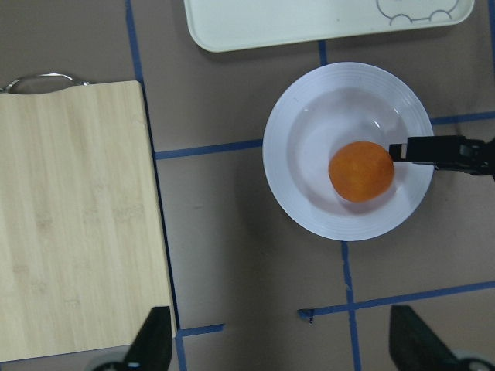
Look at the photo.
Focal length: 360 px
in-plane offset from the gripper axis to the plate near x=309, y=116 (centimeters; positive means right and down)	6.3, -11.4
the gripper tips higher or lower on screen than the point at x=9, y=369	higher
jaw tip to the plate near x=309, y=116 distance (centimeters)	34.3
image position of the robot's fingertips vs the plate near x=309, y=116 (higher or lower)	lower
